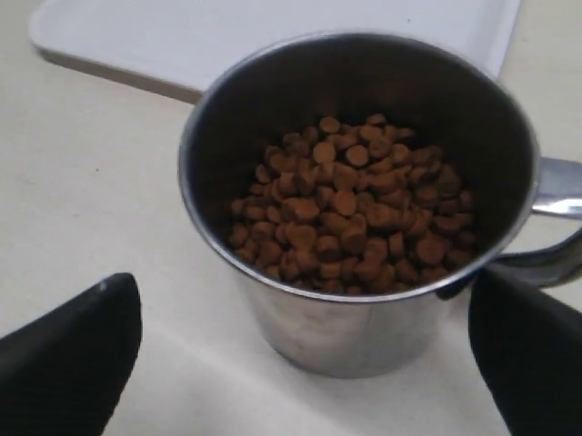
<question>As seen in the photo, which lies farther from the camera: the spot at pixel column 286, row 254 or the spot at pixel column 197, row 65?</question>
<answer>The spot at pixel column 197, row 65 is the more distant one.</answer>
<question>Of the two, the spot at pixel column 482, row 44 and the spot at pixel column 456, row 161, which one is farther back?</question>
<answer>It would be the spot at pixel column 482, row 44.</answer>
<question>Depth to the spot at pixel column 134, row 213, please.</question>
<answer>203 mm or so.</answer>
